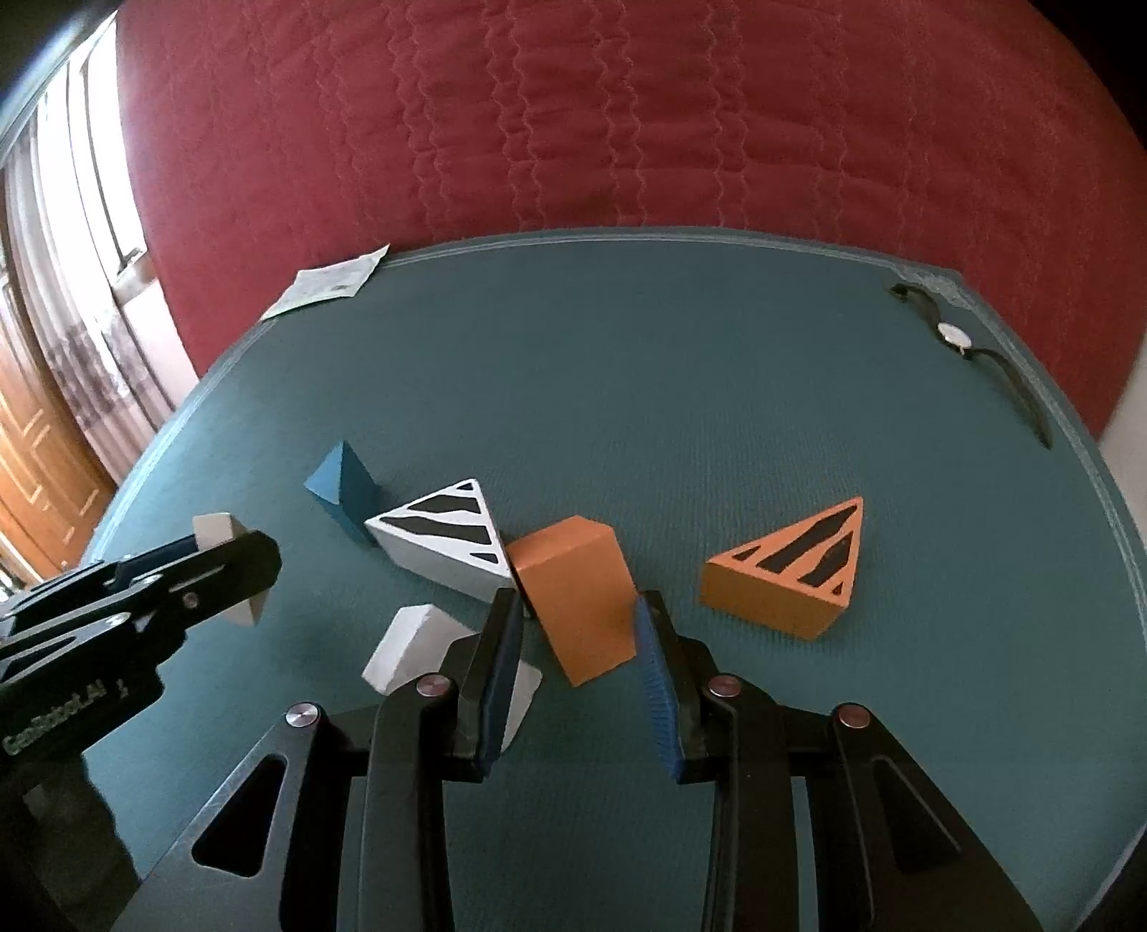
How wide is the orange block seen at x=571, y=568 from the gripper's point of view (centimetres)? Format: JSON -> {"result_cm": 3}
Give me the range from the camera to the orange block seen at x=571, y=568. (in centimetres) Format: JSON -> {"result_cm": 12}
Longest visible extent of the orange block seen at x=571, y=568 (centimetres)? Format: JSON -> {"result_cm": 5}
